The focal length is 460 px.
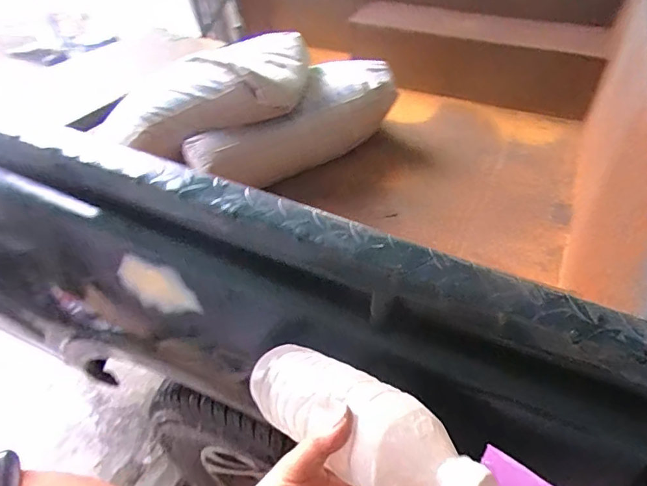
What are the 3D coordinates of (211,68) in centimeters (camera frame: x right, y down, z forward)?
(-25.8, -40.3, 108.2)

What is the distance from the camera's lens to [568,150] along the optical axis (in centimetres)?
133.5

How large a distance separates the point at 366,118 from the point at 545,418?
104.0 cm

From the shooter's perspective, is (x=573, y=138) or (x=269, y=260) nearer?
(x=269, y=260)

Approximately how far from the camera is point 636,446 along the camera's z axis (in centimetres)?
38.9

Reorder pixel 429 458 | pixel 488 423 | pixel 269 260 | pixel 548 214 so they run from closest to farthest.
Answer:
1. pixel 429 458
2. pixel 488 423
3. pixel 269 260
4. pixel 548 214

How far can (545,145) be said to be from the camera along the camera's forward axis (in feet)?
4.58

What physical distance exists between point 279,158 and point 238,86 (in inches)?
8.72

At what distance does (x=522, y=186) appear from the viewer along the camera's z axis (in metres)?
1.25

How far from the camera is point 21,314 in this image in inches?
40.82

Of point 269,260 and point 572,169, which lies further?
point 572,169

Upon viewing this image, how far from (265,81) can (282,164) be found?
0.750 ft

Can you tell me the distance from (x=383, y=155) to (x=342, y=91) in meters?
0.21

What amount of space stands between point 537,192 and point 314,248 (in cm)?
97.9

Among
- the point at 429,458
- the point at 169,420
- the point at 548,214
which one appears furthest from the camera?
the point at 548,214

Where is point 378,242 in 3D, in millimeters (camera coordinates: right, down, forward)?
(53, 0, 436)

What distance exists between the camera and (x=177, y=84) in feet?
3.67

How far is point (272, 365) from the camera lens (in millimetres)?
396

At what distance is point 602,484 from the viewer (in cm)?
40.8

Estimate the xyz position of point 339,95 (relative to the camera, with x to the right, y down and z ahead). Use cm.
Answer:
(4.5, -41.5, 128.9)

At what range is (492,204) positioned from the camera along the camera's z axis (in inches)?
46.89

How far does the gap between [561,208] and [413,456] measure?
1.06 meters

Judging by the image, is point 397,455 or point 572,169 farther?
point 572,169
